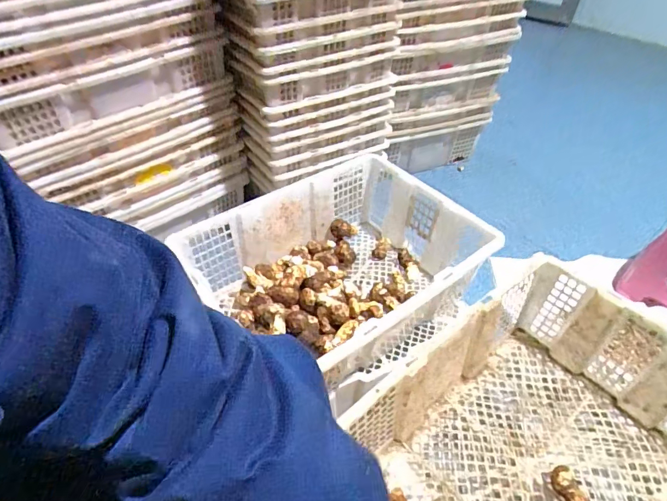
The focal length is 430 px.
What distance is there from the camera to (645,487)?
0.577 meters

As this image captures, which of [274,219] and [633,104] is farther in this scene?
[633,104]

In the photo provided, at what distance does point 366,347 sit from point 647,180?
145.8 cm

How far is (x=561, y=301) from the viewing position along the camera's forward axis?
684mm

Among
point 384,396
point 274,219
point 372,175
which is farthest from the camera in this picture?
point 372,175

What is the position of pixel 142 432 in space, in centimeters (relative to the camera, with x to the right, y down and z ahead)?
(-11.1, 10.6, 24.9)

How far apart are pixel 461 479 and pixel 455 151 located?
107.1 cm

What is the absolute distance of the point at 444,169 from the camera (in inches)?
56.57

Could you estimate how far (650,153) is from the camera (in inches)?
61.80

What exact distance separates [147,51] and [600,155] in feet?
5.397

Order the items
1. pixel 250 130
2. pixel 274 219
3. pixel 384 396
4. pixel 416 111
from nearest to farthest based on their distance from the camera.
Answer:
pixel 384 396, pixel 274 219, pixel 250 130, pixel 416 111

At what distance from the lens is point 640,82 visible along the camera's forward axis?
1.551 meters

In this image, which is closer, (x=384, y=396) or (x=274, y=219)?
(x=384, y=396)

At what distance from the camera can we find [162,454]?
0.819 ft

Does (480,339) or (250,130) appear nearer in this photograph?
(480,339)

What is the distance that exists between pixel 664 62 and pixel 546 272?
1.345m

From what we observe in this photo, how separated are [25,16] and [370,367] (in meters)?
0.788

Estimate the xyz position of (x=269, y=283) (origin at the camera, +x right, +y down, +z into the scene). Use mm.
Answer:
(-116, 59, 780)

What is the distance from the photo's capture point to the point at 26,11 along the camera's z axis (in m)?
0.670

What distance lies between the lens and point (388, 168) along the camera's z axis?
0.894 meters

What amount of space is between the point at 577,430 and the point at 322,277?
0.470 metres

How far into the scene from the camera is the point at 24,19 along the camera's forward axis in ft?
2.217

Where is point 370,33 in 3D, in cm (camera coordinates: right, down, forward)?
(7.9, -46.5, 91.4)
